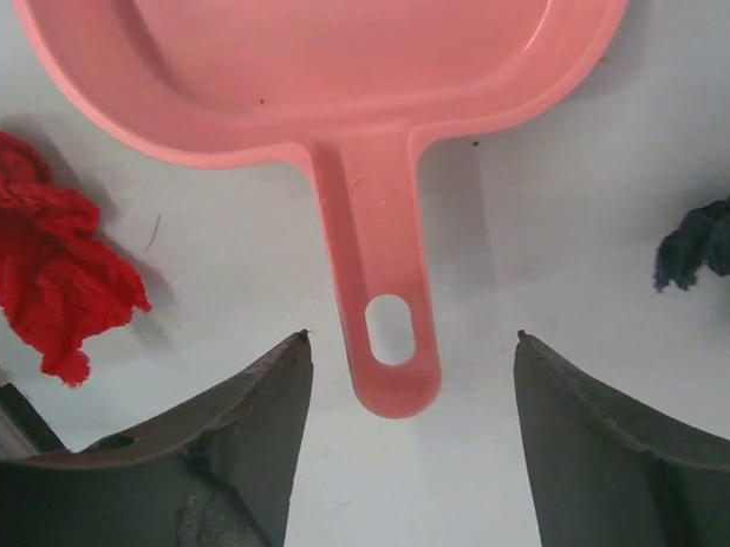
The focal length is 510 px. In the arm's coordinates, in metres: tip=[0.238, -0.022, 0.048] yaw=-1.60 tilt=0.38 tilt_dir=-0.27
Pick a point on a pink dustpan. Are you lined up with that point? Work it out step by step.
Pink dustpan: at (379, 273)
Going straight down, the gripper lands at: (411, 339)
Gap right in the picture ≈ -0.009 m
Gap up in the picture ≈ 0.020 m
Picture right, in the arm's axes = (cos(yaw), sin(yaw)) = (cos(-1.60), sin(-1.60)) = (-0.029, -1.000)
Picture up, in the arm's axes = (-sin(yaw), cos(yaw)) = (1.000, -0.029)
Move = gap right · picture right + gap up · picture up = -0.009 · (-0.029, -1.000) + 0.020 · (1.000, -0.029) = (0.020, 0.008) m
Goal = tip + move = (0.238, -0.022) + (0.020, 0.008) = (0.258, -0.014) m
Distance to move = √(0.020² + 0.008²) = 0.022 m
Lined up (within 0.02 m)? 0.022 ≥ 0.02, so no
